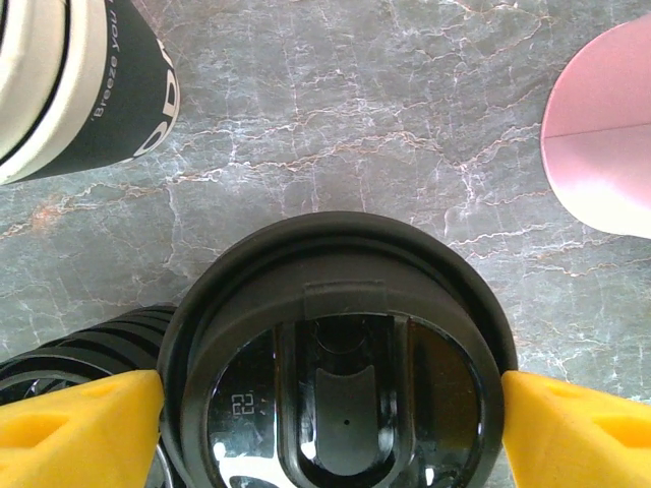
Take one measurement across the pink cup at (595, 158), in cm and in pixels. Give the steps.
Actual span ≈ 9.1 cm
Opposite edges: (595, 38), (595, 228)
Span in the image = 228 − 38 = 190 px
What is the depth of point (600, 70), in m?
0.17
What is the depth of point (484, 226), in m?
0.21
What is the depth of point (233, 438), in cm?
8.6
